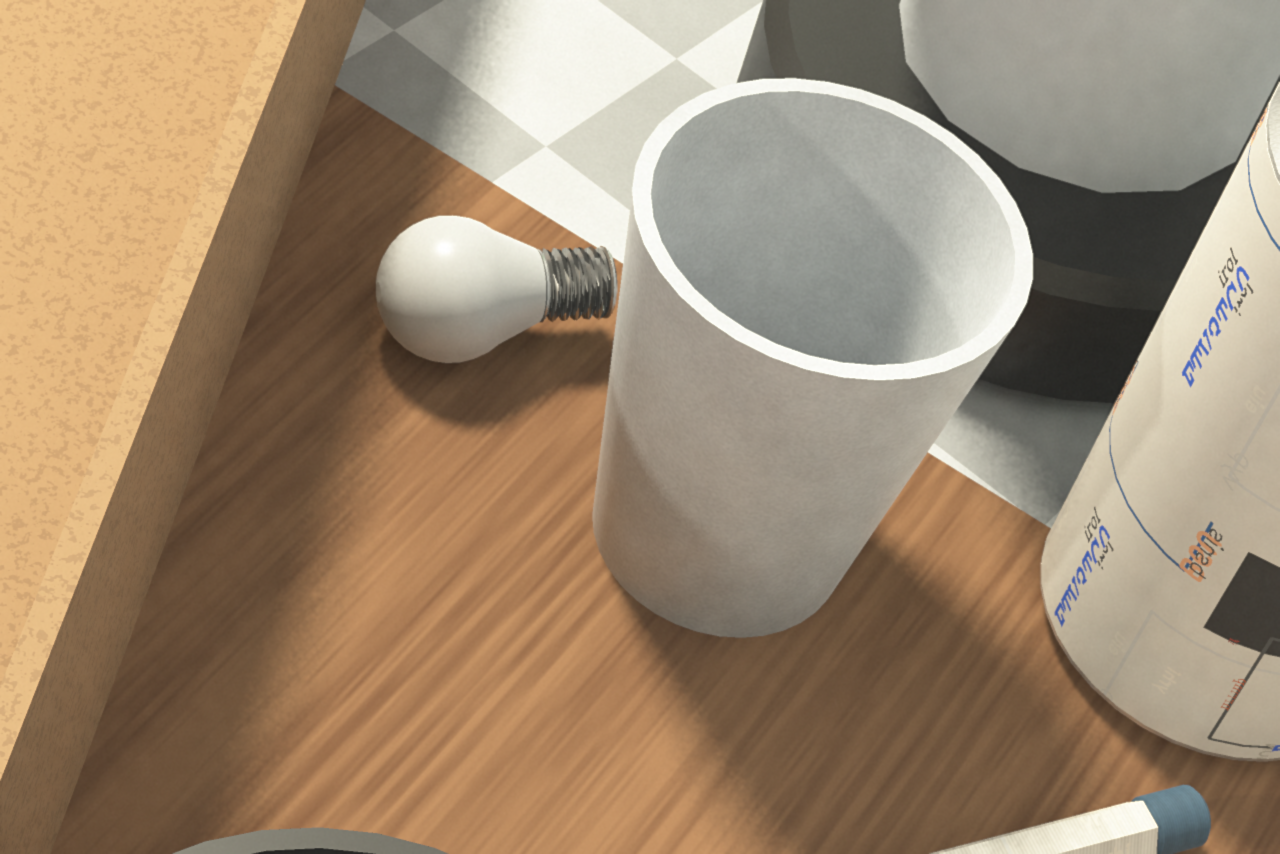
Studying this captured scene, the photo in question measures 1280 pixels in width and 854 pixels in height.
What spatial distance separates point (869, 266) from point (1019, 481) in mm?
68

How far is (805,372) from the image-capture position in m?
0.453

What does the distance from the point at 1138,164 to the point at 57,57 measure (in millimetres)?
210

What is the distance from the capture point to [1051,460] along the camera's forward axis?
22.24 inches

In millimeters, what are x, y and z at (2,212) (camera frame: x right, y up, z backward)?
(-118, 40, -545)

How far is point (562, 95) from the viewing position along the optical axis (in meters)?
0.602

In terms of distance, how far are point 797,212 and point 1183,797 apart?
121 mm

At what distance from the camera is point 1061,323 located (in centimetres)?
55.5

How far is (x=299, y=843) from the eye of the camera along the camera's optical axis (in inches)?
14.39

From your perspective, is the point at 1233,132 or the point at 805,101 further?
the point at 1233,132

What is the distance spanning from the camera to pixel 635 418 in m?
0.489

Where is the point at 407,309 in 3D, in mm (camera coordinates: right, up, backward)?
(-42, 21, -530)

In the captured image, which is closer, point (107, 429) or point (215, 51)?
point (107, 429)

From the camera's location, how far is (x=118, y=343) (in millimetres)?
530

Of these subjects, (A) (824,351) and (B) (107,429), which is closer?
(B) (107,429)

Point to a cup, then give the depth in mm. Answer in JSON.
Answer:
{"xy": [812, 268], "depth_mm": 518}

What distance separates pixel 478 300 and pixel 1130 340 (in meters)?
0.126

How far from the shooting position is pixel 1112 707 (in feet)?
1.733
